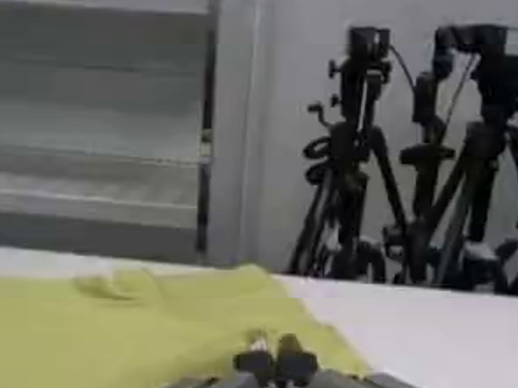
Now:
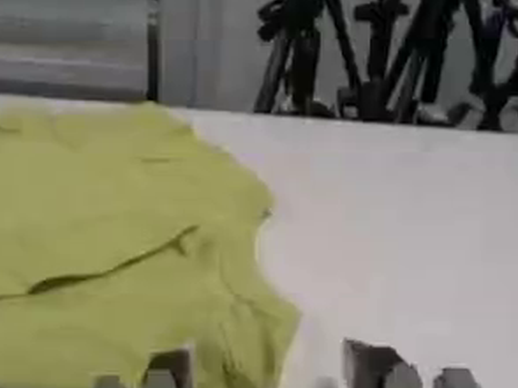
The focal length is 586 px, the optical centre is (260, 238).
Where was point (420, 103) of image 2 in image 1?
[467, 241]
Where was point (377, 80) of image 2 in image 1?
[423, 219]
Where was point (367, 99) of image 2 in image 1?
[413, 238]
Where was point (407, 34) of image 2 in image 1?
[452, 175]
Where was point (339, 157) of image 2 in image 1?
[402, 334]
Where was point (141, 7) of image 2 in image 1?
[194, 149]
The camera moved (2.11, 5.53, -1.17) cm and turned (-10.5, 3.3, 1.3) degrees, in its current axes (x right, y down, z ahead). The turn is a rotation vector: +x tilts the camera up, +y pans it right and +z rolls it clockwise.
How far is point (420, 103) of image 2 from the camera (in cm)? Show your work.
Match in image 1: (467, 241)
Lens distortion: small
With the camera's turn undone = (467, 241) rotated by (10.5, -3.3, -1.3) degrees = (432, 129)
Disparity in y = 129 - 103 = 26 px
Pixels from centre = 129 - 238 = -109 px
Depth = (focal length × move down - pixels from centre × move ahead) / disparity = (586 × 5.53 - (-109) × (-1.17)) / 26 = (3240.58 - 127.53) / 26 = 3113.05 / 26 = 119.7 cm
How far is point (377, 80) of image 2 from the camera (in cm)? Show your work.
Match in image 1: (423, 219)
Lens distortion: small
With the camera's turn undone = (423, 219) rotated by (10.5, -3.3, -1.3) degrees = (389, 107)
Disparity in y = 107 - 80 = 27 px
Pixels from centre = 107 - 238 = -131 px
Depth = (focal length × move down - pixels from centre × move ahead) / disparity = (586 × 5.53 - (-131) × (-1.17)) / 27 = (3240.58 - 153.27) / 27 = 3087.31 / 27 = 114.3 cm
